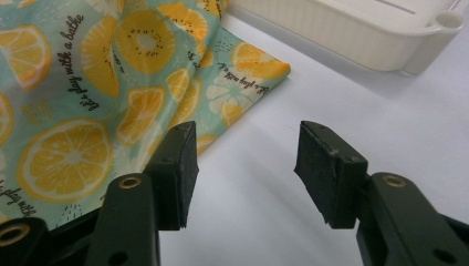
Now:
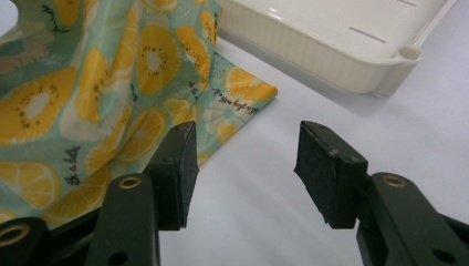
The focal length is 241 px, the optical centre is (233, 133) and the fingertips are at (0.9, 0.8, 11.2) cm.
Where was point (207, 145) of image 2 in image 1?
[210, 126]
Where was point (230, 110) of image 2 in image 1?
[237, 88]
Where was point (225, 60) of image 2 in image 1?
[232, 34]
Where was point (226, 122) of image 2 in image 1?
[231, 101]
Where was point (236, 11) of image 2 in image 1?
out of view
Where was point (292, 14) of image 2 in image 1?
out of view
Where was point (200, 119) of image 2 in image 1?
[203, 96]
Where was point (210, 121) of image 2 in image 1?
[214, 99]
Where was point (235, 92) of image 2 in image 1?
[242, 68]
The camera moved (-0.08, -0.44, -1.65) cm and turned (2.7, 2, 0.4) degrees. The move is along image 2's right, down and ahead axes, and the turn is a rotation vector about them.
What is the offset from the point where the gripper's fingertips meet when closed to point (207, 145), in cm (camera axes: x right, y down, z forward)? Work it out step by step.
Same point in image 1: (210, 126)
Lens distortion: small
Without the rotation = (210, 126) rotated by (-2.7, -2, -0.4) degrees = (201, 138)
Parallax in y = 138 − 145 = -7 px, too small to triangulate
Depth ≈ 17.1 cm
Right of the camera = (x − centre x) × depth ÷ focal length = (207 − 233) × 17.1 ÷ 241 = -1.8 cm
Down from the camera = (y − centre y) × depth ÷ focal length = (145 − 133) × 17.1 ÷ 241 = 0.9 cm
From the fingertips = (right, down, depth) − fingertips = (-1.8, 0.9, 17.1) − (0.9, 0.8, 11.2) = (-2.7, 0.1, 5.9) cm
If I closed now, would that point be between the fingertips? no
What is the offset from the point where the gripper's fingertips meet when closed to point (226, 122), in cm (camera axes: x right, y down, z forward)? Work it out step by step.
Same point in image 1: (231, 101)
Lens distortion: small
Without the rotation = (231, 101) rotated by (-2.7, -2, -0.4) degrees = (222, 113)
Parallax in y = 113 − 122 = -9 px, too small to triangulate
Depth ≈ 17.7 cm
Right of the camera = (x − centre x) × depth ÷ focal length = (226 − 233) × 17.7 ÷ 241 = -0.5 cm
Down from the camera = (y − centre y) × depth ÷ focal length = (122 − 133) × 17.7 ÷ 241 = -0.8 cm
From the fingertips = (right, down, depth) − fingertips = (-0.5, -0.8, 17.7) − (0.9, 0.8, 11.2) = (-1.4, -1.6, 6.5) cm
If I closed now, would that point be between the fingertips? no
